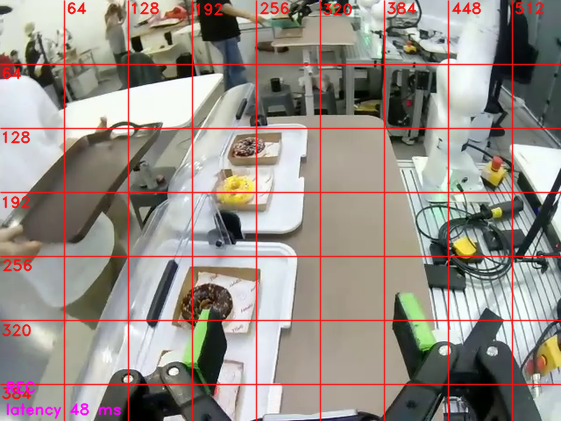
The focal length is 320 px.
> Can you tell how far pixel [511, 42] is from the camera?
Roughly 179.3 cm
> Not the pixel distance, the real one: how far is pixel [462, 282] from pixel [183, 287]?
Roughly 64.1 cm
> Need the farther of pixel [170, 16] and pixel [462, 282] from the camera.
Pixel [170, 16]
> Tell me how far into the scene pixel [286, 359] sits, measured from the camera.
Roughly 47.7 cm
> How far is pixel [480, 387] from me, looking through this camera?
Roughly 7.9 cm
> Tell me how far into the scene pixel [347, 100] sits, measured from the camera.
Roughly 224.3 cm
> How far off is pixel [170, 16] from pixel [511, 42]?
Roughly 383.2 cm
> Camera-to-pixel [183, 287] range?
Roughly 55.9 cm
